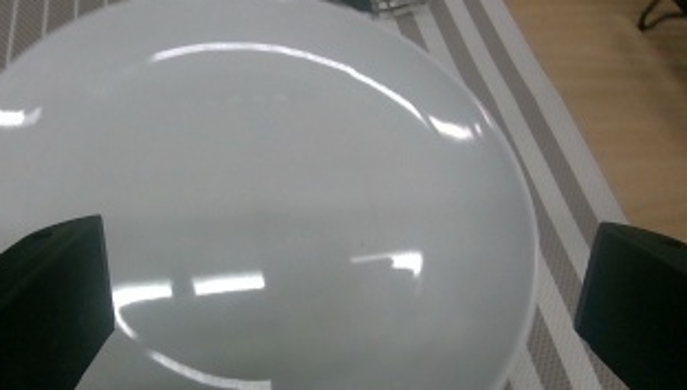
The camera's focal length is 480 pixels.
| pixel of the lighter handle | No lighter handle in view. |
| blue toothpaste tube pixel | No blue toothpaste tube in this image. |
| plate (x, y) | <252, 155> |
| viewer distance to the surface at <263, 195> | 7 inches. |
